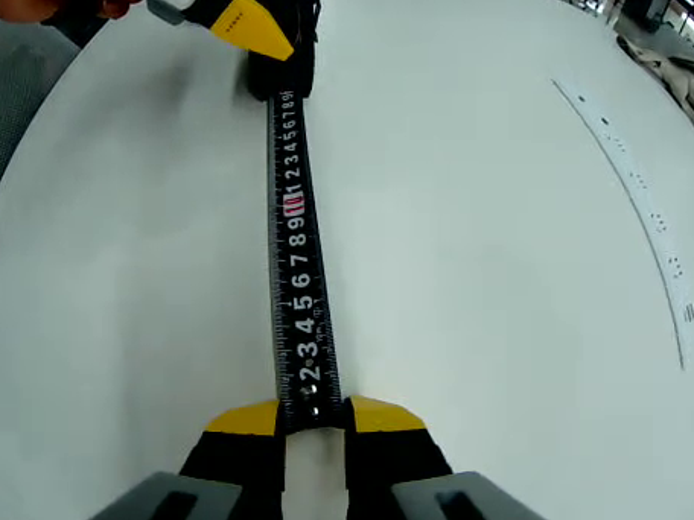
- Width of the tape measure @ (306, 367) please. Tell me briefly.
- 23 mm
